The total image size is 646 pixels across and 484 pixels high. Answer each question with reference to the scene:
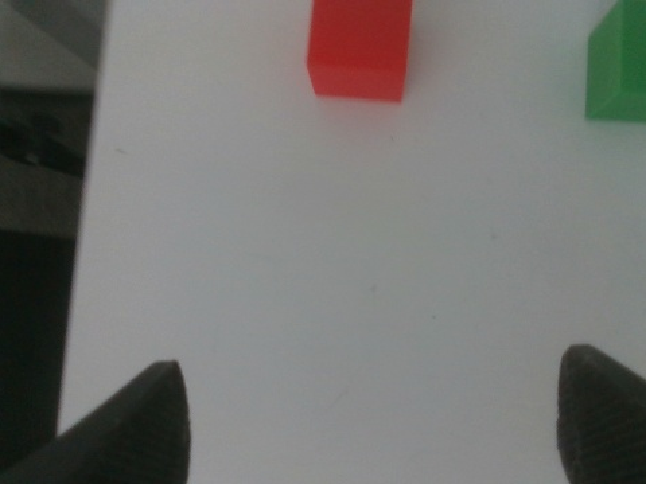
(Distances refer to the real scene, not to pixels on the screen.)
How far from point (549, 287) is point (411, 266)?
0.249ft

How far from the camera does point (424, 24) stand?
341 millimetres

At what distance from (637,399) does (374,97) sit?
0.265 meters

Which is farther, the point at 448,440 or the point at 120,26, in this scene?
the point at 120,26

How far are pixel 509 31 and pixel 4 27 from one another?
12.68 inches

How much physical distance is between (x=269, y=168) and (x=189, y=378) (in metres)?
0.123

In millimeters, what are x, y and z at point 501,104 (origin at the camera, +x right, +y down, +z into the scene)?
(99, -77, 333)

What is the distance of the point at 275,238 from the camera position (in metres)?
0.339

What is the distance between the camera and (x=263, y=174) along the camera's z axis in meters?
0.343

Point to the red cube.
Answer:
(358, 50)

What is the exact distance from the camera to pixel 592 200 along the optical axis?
325 mm

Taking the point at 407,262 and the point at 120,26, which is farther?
the point at 120,26

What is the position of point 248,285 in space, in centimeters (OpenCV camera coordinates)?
(-4.1, 2.4, 33.8)

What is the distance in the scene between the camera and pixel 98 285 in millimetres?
347

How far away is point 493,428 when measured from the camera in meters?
0.321

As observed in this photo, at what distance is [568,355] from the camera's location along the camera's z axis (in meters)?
0.110

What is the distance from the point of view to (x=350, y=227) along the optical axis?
336 millimetres

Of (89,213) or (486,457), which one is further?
(89,213)
